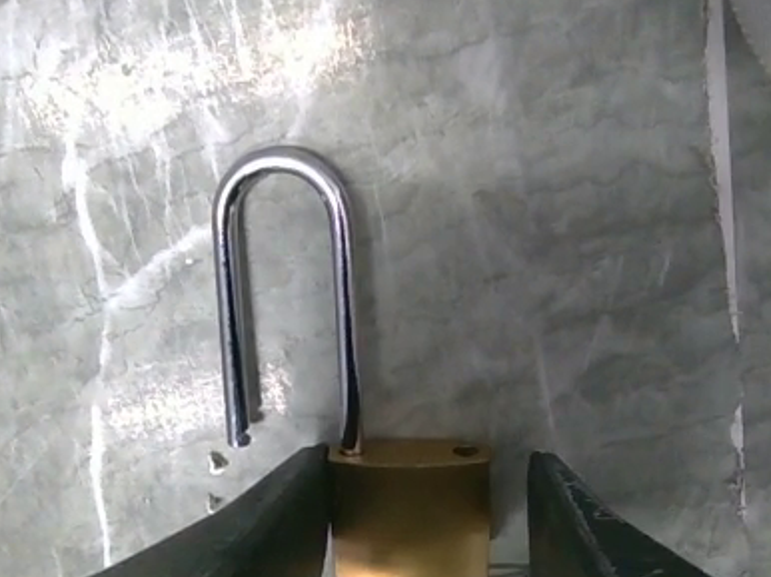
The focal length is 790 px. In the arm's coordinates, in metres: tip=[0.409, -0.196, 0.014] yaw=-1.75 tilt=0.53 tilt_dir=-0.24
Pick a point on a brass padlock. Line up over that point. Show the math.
Brass padlock: pixel (412, 498)
Going straight down, the gripper lands at: (429, 465)
Error right in the picture ≈ -0.003 m
Error up in the picture ≈ -0.002 m
Picture right, in the arm's axes = (cos(yaw), sin(yaw)) = (cos(-1.75), sin(-1.75)) = (-0.178, -0.984)
Picture up, in the arm's axes = (-sin(yaw), cos(yaw)) = (0.984, -0.178)
Move = error right * picture right + error up * picture up = -0.003 * (-0.178, -0.984) + (-0.002) * (0.984, -0.178) = (-0.001, 0.003) m
New position = tip + move = (0.409, -0.196) + (-0.001, 0.003) = (0.408, -0.193) m
Length of the move = sqrt((-0.001)^2 + 0.003^2) = 0.003 m
Lined up to begin with (within 0.02 m)? 0.003 < 0.02, so yes
